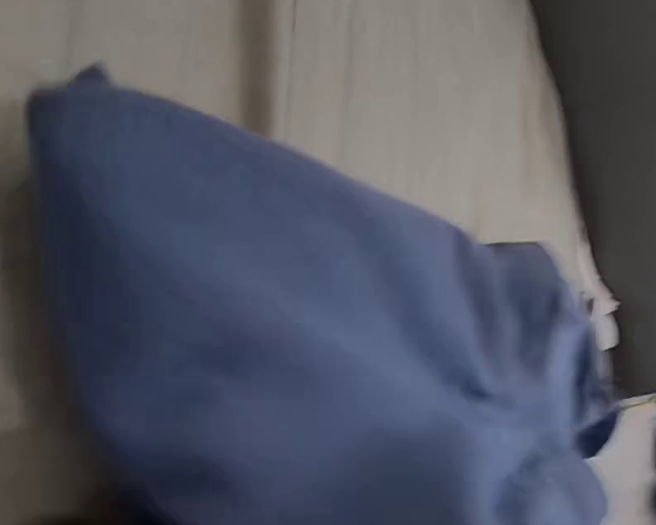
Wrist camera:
Work out which of the point at x=546, y=20 and the point at x=632, y=90 is closer to the camera. Use a full sentence. Answer: Of the point at x=546, y=20 and the point at x=632, y=90, the one in front from the camera's view is the point at x=632, y=90.
please estimate depth for the point at x=648, y=308
I need it in millimeters. Use a full sentence. Answer: In camera coordinates, the point at x=648, y=308 has a depth of 853 millimetres.
distance camera the point at x=553, y=35
I need it in millimeters. Use a full sentence. Answer: Seen from the camera, the point at x=553, y=35 lies at a depth of 1067 millimetres.
Find the depth of the point at x=633, y=6. I need it in millimeters. Use a full sentence. Answer: From the viewpoint of this photo, the point at x=633, y=6 is 933 millimetres away.
how about the point at x=587, y=114, is it farther than 2000 millimetres from the camera
Return a boolean. Answer: false
From where this photo was taken, how far away is the point at x=591, y=246 in millimeters? Use a full sentence. Answer: The estimated depth of the point at x=591, y=246 from the camera is 950 millimetres.
